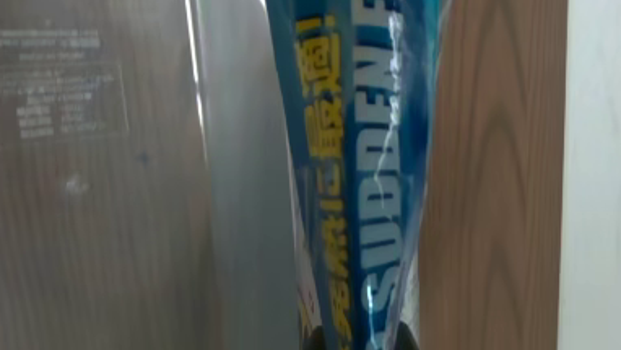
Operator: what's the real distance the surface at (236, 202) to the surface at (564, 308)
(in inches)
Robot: roughly 14.1 in
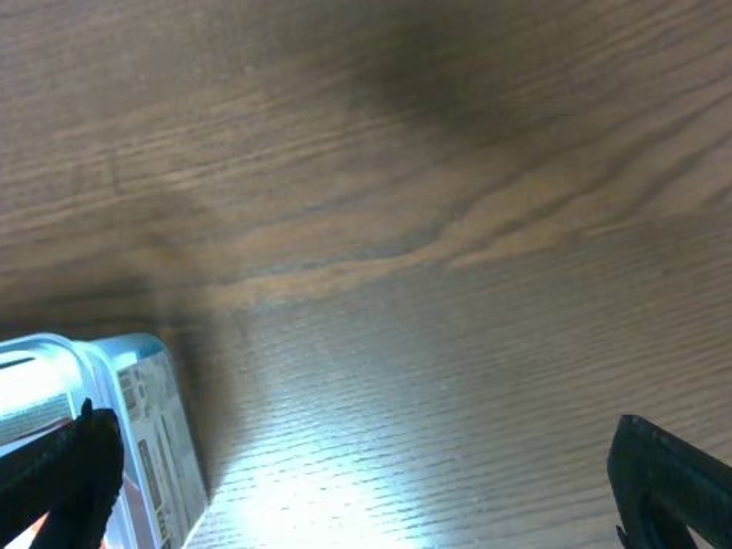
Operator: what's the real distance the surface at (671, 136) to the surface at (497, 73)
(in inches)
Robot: roughly 3.9 in
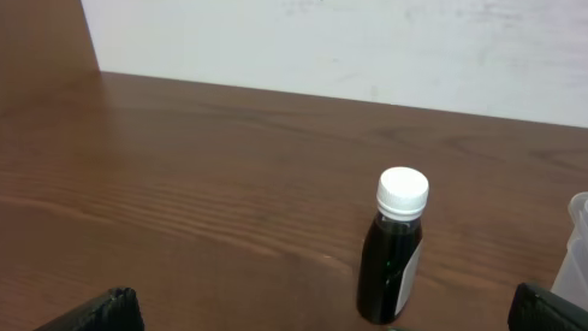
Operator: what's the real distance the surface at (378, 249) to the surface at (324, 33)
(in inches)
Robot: roughly 16.3 in
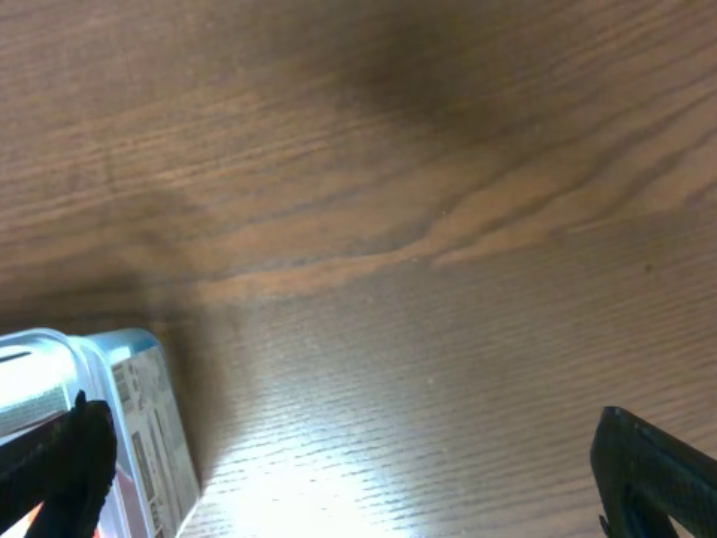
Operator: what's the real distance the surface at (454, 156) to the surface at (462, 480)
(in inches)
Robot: roughly 7.1 in
